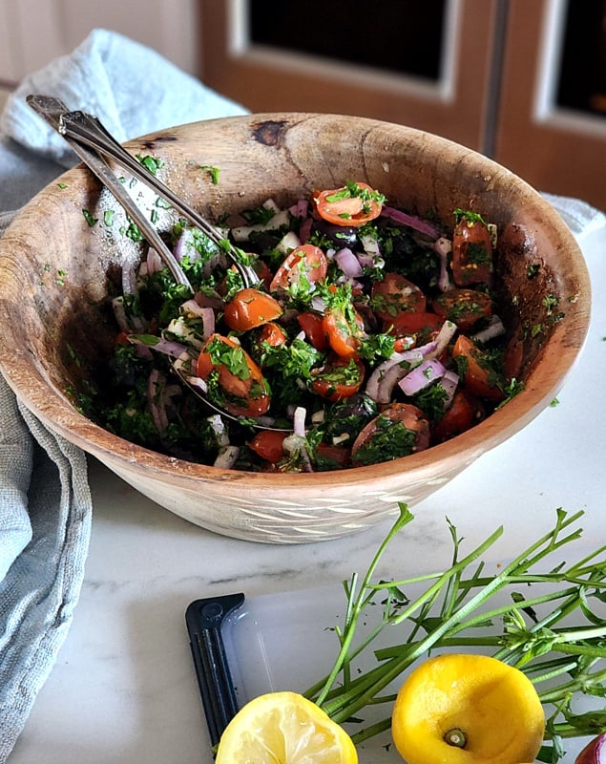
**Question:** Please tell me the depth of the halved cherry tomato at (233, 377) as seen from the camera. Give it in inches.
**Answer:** It's 26.3 in away.

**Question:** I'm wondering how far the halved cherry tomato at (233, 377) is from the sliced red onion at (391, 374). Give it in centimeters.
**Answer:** It's about 7.6 cm.

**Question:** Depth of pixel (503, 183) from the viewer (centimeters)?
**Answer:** 73.0 cm or so.

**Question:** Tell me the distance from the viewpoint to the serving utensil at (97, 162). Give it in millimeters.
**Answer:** About 727 mm from the camera.

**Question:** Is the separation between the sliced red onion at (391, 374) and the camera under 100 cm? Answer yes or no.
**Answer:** yes

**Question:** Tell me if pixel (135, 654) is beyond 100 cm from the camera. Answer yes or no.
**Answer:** no

